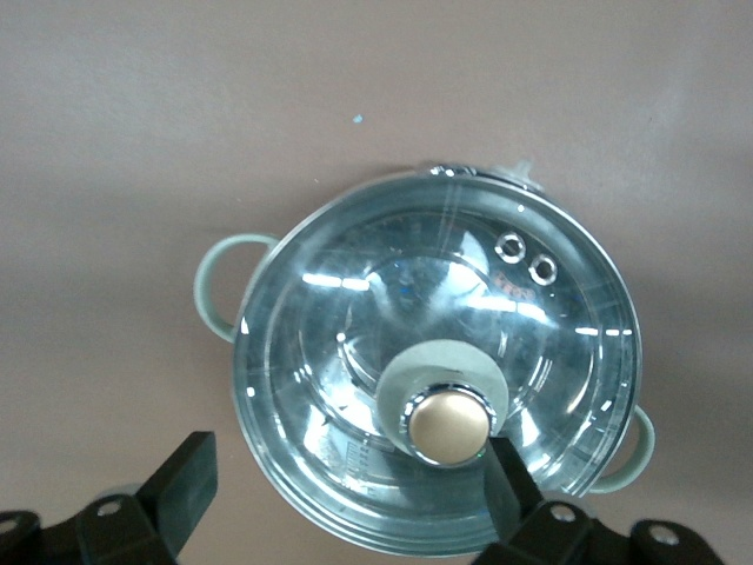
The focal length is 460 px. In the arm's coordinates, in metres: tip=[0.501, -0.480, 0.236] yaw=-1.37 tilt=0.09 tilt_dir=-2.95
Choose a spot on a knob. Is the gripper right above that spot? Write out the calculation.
Knob: pixel (446, 425)
Going straight down, the gripper lands at: (368, 309)
Offset right in the image ~ 0.041 m
Offset up in the image ~ -0.010 m
Image right, in the arm's axes = (cos(yaw), sin(yaw)) = (cos(-1.37), sin(-1.37)) = (0.199, -0.980)
Image up, in the arm's axes = (-sin(yaw), cos(yaw)) = (0.980, 0.199)
Move = offset right * image right + offset up * image up = 0.041 * (0.199, -0.980) + (-0.010) * (0.980, 0.199) = (-0.002, -0.042) m
New position = tip + move = (0.501, -0.480) + (-0.002, -0.042) = (0.499, -0.522) m
Length of the move = sqrt((-0.002)**2 + (-0.042)**2) = 0.042 m
Lined up (within 0.02 m)? 0.042 >= 0.02, so no
